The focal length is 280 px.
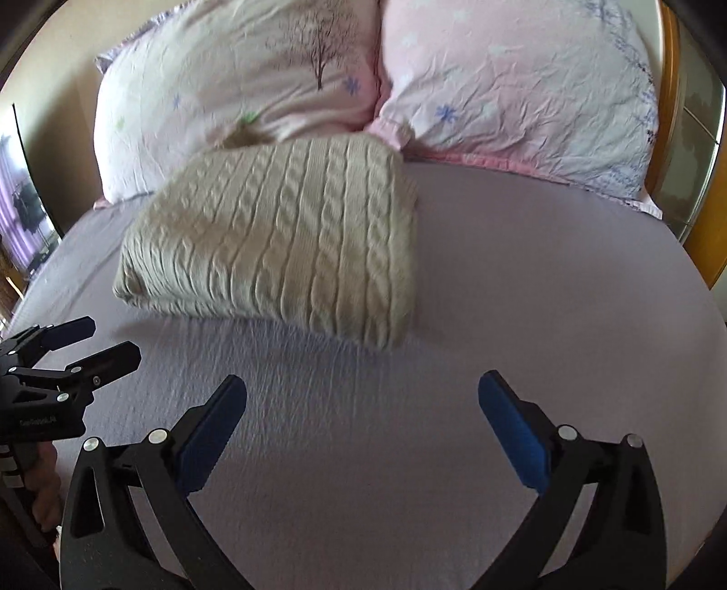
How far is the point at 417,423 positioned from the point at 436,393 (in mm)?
18

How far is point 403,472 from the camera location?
0.105m

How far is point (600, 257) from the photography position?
0.187m

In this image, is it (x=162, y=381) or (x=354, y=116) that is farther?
(x=354, y=116)

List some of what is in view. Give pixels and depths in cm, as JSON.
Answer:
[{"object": "pillows", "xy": [317, 76], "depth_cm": 25.1}]

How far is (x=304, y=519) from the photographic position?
9.1cm

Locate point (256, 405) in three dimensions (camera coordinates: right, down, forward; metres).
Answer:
(-0.054, 0.056, 0.129)

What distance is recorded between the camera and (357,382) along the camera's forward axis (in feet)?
0.446

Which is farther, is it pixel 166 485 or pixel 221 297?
pixel 221 297

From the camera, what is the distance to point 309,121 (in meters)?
0.274

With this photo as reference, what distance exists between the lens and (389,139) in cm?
29.0

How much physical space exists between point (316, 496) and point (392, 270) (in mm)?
109

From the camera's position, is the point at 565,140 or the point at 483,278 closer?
the point at 483,278

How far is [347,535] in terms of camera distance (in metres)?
0.086

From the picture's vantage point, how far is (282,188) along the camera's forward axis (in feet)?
0.539

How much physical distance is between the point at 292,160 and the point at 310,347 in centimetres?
12.7

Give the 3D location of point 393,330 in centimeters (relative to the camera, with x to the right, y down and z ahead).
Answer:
(1.4, 1.5, 12.2)

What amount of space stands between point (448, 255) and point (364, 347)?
93 millimetres
